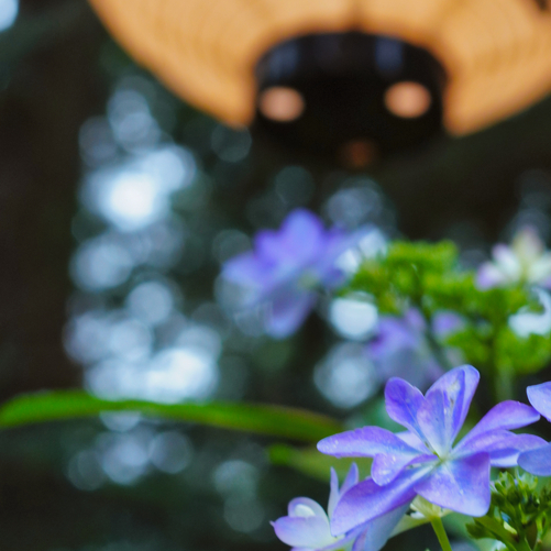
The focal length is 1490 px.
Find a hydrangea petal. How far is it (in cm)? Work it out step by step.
Position in the image: (364, 442)
Opposite edges: (317, 443), (414, 449)
Span in the image = √((414 - 317)² + (449 - 443)²) = 97 px
Physical span ≈ 2.0 cm
Depth = focal length × physical span / span in the image = 1490 × 2.0 / 97 = 30.7 cm
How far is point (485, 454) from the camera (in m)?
0.29
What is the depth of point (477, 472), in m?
0.29
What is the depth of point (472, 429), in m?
0.30
